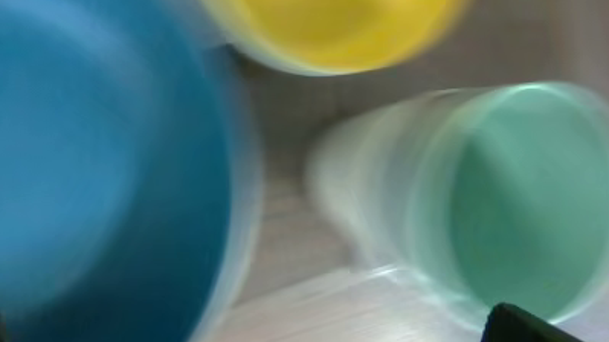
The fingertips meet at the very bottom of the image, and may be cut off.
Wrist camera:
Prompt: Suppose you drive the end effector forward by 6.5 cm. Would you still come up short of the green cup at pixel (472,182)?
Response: Yes.

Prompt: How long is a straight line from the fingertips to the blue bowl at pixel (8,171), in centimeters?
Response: About 16.0 cm from the blue bowl at pixel (8,171).

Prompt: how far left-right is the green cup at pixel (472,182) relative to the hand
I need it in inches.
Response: 3.3 in right.

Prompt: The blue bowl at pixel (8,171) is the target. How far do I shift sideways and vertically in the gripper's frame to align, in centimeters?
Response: Aligning the claw with the blue bowl at pixel (8,171) in the end effector's frame takes 10.4 cm left and 2.7 cm down.

